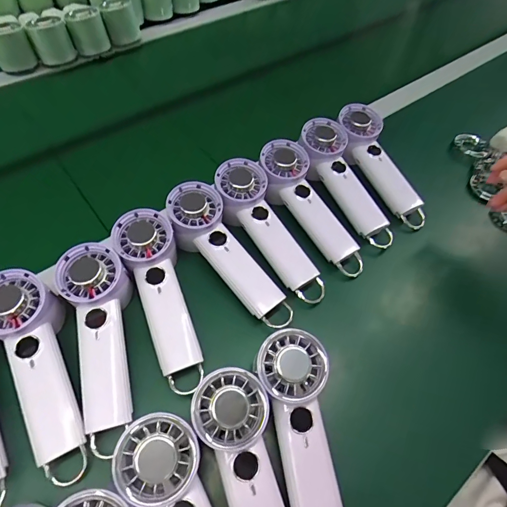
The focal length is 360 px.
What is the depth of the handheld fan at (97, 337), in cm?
35.0
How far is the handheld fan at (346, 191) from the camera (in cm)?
48.3
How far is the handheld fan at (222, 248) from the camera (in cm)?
41.8
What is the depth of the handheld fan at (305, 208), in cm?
45.7
